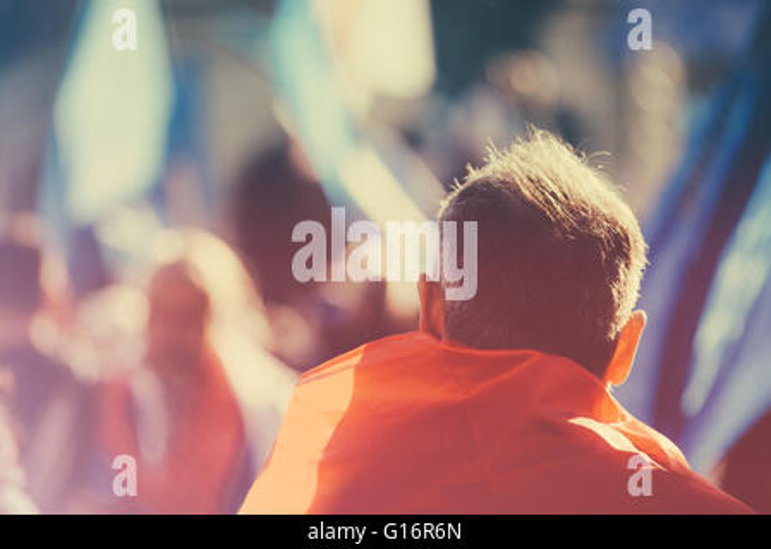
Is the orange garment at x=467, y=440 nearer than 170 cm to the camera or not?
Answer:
yes
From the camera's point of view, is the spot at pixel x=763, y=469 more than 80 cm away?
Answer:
yes
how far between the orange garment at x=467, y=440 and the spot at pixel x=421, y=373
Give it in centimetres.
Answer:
about 7.9 cm
